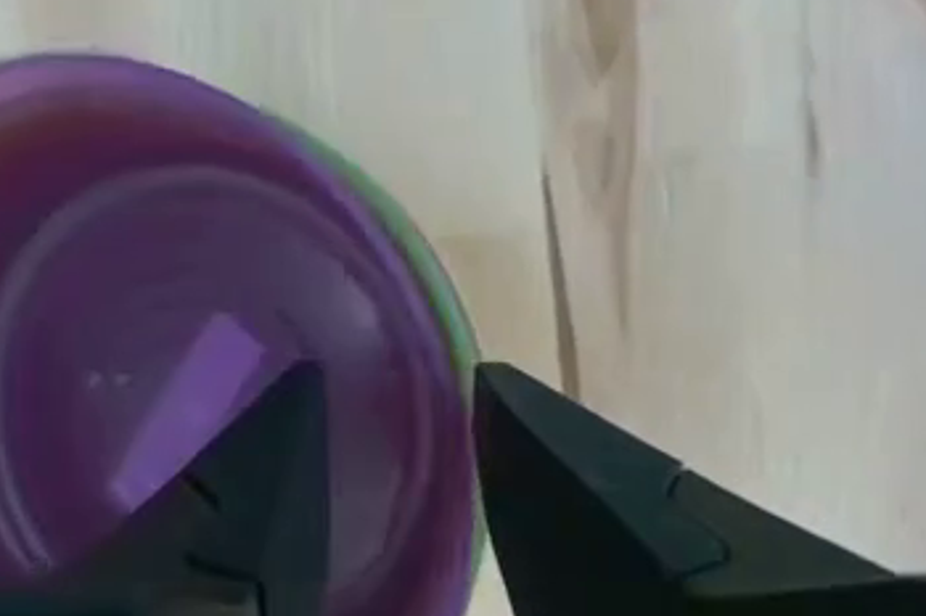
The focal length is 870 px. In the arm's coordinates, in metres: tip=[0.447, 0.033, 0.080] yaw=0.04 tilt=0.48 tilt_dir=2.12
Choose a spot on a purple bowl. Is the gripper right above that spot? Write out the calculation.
Purple bowl: pixel (83, 387)
Going straight down, the gripper lands at: (447, 390)
Error right in the image ≈ -0.061 m
Error up in the image ≈ -0.002 m
Image right, in the arm's axes = (cos(yaw), sin(yaw)) = (cos(0.04), sin(0.04)) = (0.999, 0.040)
Image up, in the arm's axes = (-sin(yaw), cos(yaw)) = (-0.040, 0.999)
Move = error right · image right + error up · image up = -0.061 · (0.999, 0.040) + (-0.002) · (-0.040, 0.999) = (-0.061, -0.004) m
Target = tip + move = (0.447, 0.033) + (-0.061, -0.004) = (0.386, 0.029) m
Length of the move = √((-0.061)² + (-0.004)²) = 0.061 m
Lined up (within 0.02 m)? 0.061 ≥ 0.02, so no
